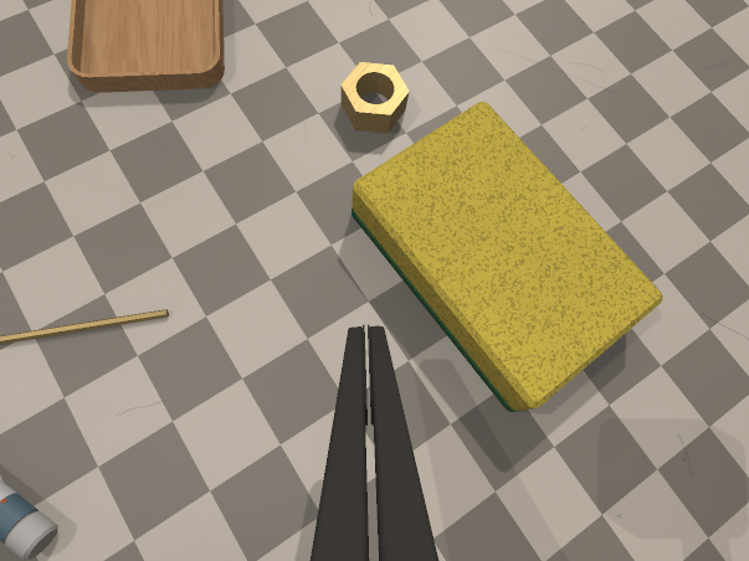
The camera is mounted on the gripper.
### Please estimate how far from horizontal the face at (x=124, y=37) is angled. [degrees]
approximately 0°

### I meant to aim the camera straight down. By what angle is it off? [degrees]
approximately 18°

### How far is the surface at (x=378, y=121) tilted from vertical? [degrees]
approximately 0°

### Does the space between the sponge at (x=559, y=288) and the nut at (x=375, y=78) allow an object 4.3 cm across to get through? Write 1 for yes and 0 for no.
0

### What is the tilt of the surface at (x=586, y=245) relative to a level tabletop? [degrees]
approximately 0°

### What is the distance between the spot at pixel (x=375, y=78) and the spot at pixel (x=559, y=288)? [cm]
approximately 12.2 cm

